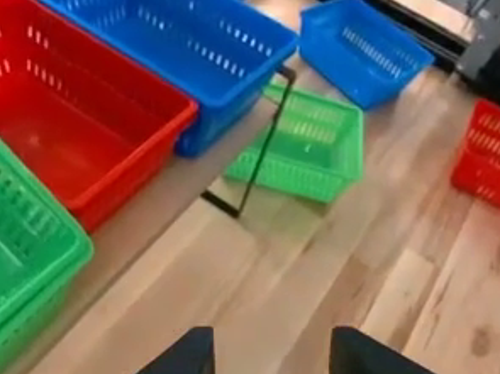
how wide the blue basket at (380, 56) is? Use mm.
160 millimetres wide.
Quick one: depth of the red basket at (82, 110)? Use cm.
36.5 centimetres, roughly.
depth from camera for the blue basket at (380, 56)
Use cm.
73.0 centimetres, roughly.
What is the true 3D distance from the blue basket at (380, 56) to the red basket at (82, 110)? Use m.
Estimated: 0.502 metres.
